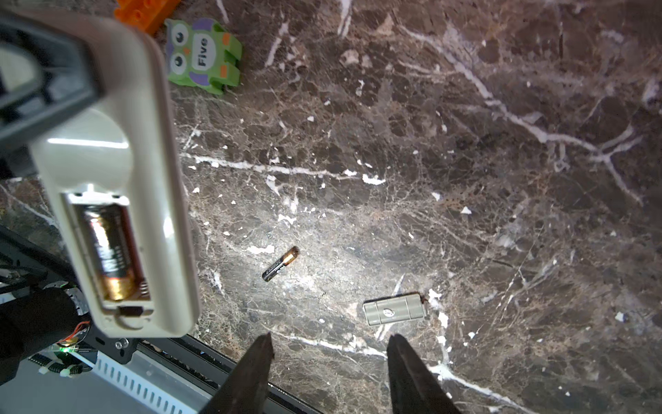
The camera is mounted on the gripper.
Operator: Which way in the frame, right or left, does the green owl block at pixel 203,50 need to be nudged to align with the gripper?
Robot: Right.
Operator: Right or left — which way should the gripper go to back away from the battery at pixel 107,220?
Robot: Right.
Operator: To increase the distance from the battery, which vertical direction in the image should the gripper take?
Robot: Down.
Operator: Vertical direction only, in the image: which way is the green owl block at pixel 203,50 from the battery, up or down?
Robot: Up.
Operator: Would the gripper's fingertips stop short of the battery on a forward move of 1.4in?
Robot: No.
Operator: Moving the gripper 20in ahead, are its fingertips carried past the green owl block at pixel 203,50?
Robot: Yes.
